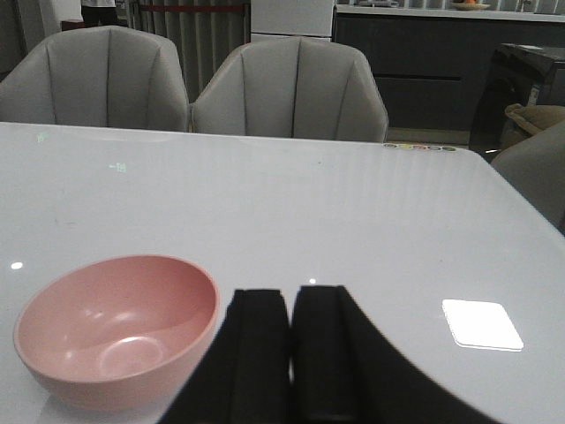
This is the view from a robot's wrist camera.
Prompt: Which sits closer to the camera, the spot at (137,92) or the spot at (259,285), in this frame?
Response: spot at (259,285)

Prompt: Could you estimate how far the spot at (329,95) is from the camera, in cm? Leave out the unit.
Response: 110.7

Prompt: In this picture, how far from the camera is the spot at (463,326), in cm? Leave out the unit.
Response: 39.3

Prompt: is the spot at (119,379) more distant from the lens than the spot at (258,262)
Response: No

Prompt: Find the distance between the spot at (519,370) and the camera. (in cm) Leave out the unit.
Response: 34.9

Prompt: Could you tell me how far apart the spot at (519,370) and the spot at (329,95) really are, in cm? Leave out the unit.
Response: 86.1

